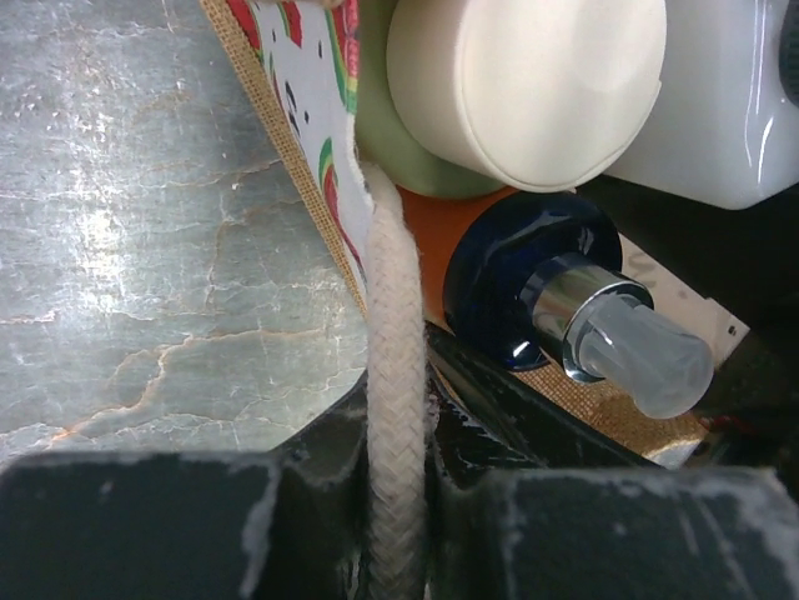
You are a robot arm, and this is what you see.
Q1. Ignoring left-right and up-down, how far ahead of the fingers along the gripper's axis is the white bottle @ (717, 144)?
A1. 15 mm

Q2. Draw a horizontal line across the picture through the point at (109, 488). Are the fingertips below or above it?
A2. above

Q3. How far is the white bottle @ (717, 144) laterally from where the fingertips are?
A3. right: 72 mm

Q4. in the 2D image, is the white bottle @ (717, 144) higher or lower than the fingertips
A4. higher

